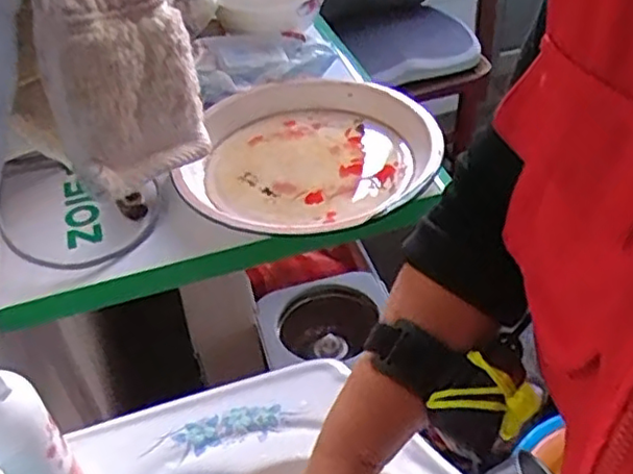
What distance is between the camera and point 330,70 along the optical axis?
3.102ft

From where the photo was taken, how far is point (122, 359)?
1.110 meters

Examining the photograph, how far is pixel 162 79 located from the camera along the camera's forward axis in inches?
8.45

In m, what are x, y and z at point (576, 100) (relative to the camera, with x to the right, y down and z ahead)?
(0.115, -0.060, 0.298)

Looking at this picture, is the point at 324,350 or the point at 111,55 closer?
the point at 111,55

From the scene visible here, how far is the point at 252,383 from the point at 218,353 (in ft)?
2.133

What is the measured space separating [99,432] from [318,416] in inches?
7.35

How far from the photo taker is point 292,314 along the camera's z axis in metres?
1.275

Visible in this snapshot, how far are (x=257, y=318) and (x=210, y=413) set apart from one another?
665mm

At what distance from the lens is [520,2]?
2.089 metres

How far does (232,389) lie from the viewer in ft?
1.989

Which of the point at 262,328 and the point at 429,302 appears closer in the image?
the point at 429,302

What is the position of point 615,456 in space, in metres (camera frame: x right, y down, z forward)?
(0.119, 0.088, 0.267)

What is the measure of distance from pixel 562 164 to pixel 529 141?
0.082 ft

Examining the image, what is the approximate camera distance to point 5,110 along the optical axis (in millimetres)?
187

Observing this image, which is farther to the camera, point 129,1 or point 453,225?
point 453,225

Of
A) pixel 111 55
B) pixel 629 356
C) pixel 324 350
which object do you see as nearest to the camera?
pixel 111 55

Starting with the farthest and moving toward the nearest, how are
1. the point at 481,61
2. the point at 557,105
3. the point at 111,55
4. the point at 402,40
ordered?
the point at 402,40 → the point at 481,61 → the point at 557,105 → the point at 111,55

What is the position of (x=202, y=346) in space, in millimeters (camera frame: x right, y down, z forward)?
(-204, 196, 1218)

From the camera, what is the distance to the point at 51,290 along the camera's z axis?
0.689 metres

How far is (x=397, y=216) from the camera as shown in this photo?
0.723 meters

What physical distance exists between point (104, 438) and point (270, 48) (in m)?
0.612

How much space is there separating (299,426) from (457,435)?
0.663ft
